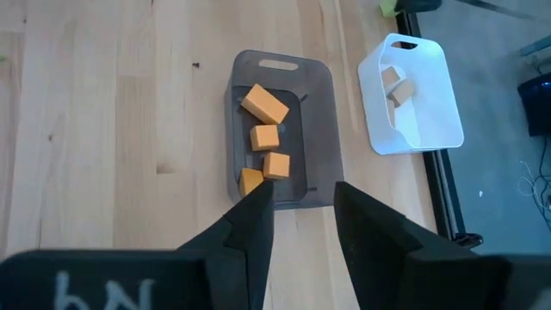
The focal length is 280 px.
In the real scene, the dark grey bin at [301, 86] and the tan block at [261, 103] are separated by 3.2 inches, point to point.
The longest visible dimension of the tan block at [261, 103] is 2.3 inches.
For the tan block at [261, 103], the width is 1.4 inches.
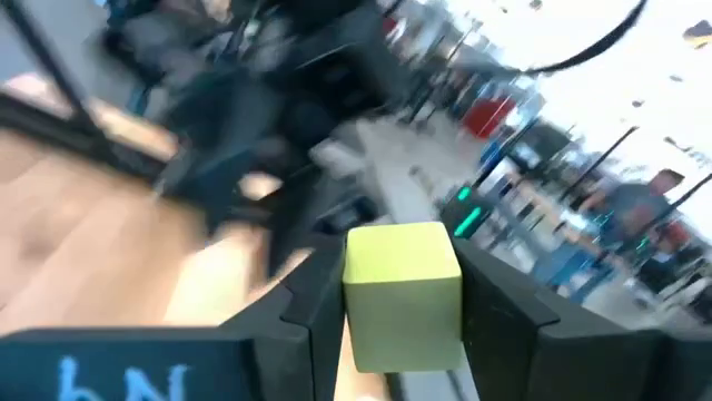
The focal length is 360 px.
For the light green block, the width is 1.1 inches.
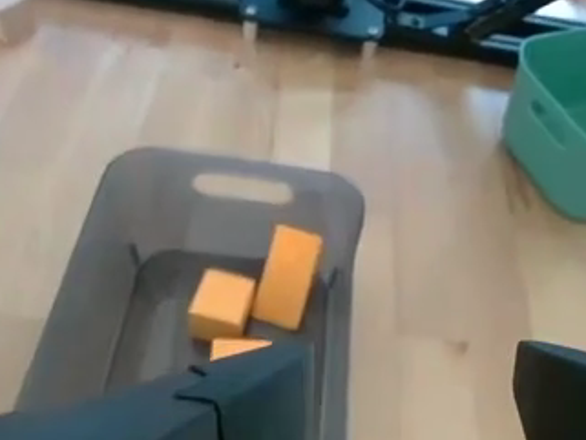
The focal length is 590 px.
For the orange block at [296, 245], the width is 1.2 inches.
